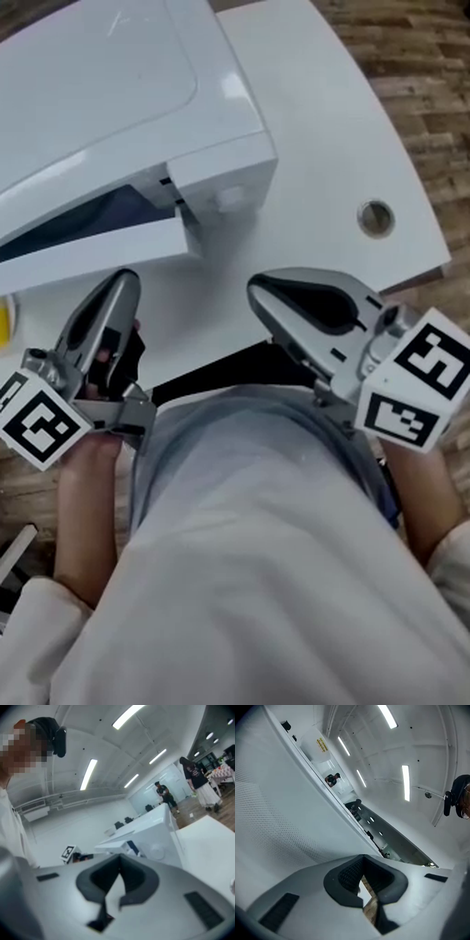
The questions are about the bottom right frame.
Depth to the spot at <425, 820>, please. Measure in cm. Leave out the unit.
215.6
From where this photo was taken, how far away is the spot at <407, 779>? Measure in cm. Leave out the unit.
140.0
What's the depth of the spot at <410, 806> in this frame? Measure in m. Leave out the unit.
2.778
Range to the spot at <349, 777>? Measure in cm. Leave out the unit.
473.8
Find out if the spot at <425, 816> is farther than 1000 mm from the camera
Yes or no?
yes
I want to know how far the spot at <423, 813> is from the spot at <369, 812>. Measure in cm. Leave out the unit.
399.3
